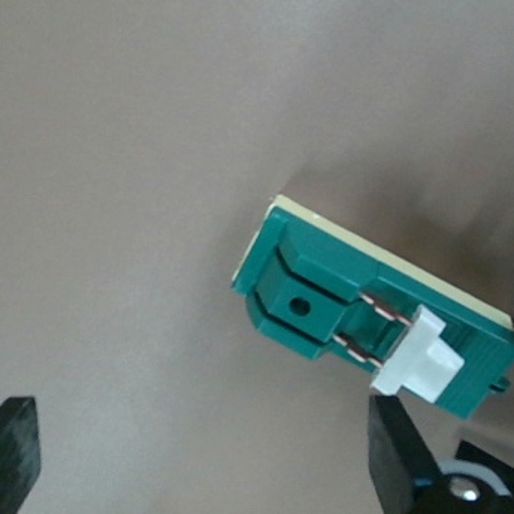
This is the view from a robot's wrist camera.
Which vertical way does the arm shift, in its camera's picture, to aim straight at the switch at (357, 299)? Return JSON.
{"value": "up"}
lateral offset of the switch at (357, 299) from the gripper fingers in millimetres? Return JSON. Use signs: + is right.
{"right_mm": 58}
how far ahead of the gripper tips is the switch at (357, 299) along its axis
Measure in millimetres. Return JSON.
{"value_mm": 71}
